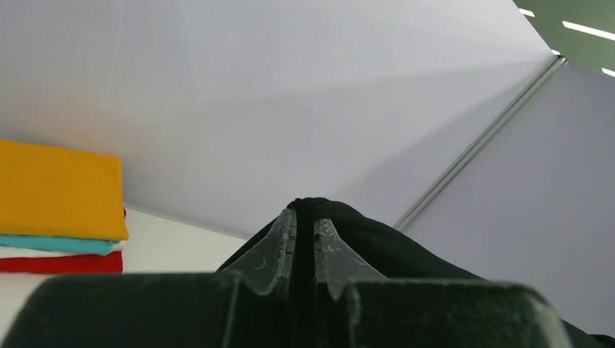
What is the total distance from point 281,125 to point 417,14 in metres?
0.40

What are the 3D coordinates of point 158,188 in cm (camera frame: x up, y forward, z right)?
(-3.5, 84.2, -37.3)

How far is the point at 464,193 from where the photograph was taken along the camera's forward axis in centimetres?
108.9

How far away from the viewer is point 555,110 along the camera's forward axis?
0.95m

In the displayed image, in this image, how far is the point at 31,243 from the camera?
22.41 inches

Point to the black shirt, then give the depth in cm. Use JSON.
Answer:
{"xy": [382, 244], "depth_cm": 14.8}

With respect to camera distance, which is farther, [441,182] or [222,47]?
[441,182]

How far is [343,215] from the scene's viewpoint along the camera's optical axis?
0.15 meters

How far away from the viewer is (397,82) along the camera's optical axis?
850 mm

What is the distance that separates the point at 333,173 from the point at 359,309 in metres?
0.94

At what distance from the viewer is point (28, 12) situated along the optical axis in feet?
1.86

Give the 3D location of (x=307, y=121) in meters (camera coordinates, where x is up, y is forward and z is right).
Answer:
(0.132, 0.846, -0.001)

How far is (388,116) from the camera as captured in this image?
905 mm

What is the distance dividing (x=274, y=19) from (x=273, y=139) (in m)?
0.28

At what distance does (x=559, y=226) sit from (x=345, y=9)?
0.76m

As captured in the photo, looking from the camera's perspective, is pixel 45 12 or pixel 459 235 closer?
pixel 45 12

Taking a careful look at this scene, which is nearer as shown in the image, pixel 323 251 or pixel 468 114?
pixel 323 251

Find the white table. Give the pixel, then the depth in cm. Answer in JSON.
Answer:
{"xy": [179, 248], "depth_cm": 83.8}

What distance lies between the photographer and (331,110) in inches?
33.34
